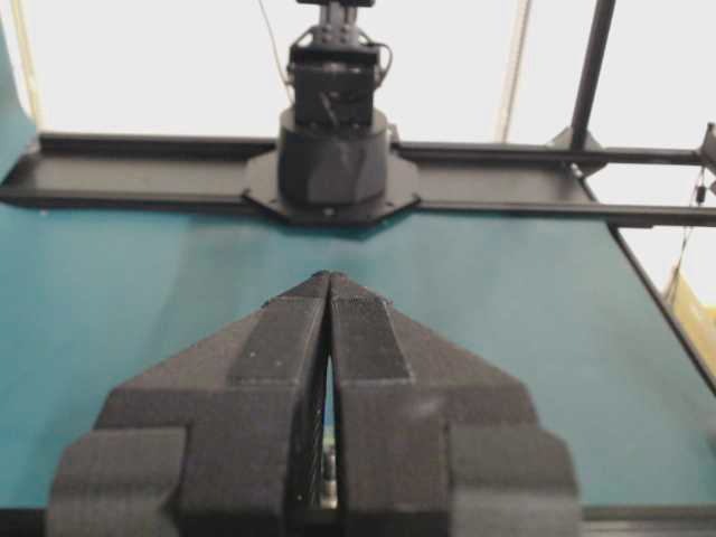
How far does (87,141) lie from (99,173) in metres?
0.09

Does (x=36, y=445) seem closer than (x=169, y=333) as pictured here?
Yes

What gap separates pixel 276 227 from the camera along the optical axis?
76.9 centimetres

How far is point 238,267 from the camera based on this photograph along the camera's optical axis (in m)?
0.69

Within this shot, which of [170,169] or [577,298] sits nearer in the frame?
[577,298]

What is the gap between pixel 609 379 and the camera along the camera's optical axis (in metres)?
0.56

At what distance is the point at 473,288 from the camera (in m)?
0.67

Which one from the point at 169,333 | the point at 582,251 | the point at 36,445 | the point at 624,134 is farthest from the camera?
the point at 624,134

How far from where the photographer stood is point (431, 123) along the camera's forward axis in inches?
60.35

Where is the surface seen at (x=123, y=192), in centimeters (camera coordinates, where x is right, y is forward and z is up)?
(-24.8, 79.7, 8.0)

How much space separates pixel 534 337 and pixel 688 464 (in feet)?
0.54

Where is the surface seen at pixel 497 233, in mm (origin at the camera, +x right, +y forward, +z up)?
(164, 766, 33)

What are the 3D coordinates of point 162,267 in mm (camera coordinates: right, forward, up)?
(-177, 690, -4)

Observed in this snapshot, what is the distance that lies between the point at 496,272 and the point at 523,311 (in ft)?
0.21

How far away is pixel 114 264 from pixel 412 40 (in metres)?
0.94

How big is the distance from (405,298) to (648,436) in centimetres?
23.9

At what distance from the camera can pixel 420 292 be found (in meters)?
0.66

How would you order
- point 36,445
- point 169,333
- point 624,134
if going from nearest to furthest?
point 36,445, point 169,333, point 624,134

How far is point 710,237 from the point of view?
4.925ft

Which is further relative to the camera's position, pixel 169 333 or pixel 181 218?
pixel 181 218

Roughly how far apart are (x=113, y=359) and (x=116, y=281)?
11.4 centimetres

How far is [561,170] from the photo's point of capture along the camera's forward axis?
892 millimetres

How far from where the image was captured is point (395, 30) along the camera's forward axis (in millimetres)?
1432
